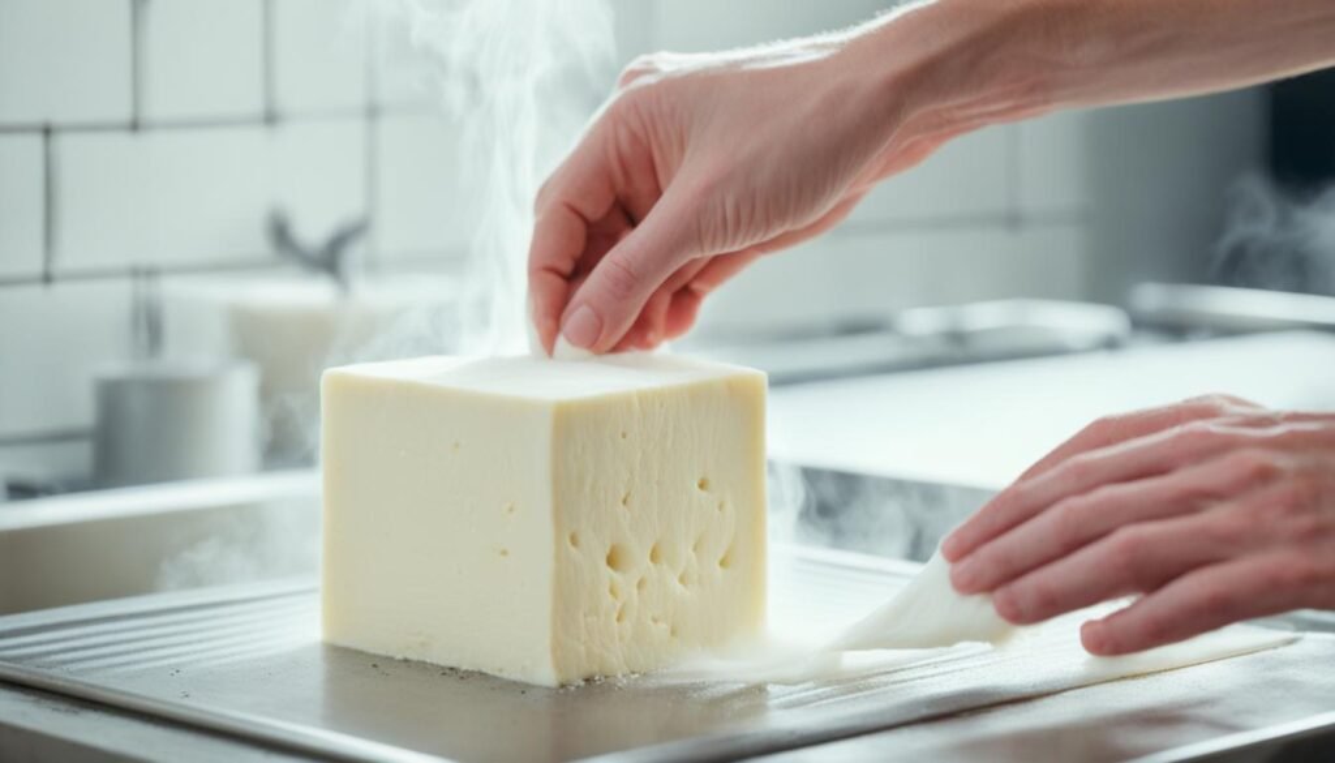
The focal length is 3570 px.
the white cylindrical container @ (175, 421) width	0.09 m.
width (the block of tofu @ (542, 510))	0.14 m.
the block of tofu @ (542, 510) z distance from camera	1.46 m.
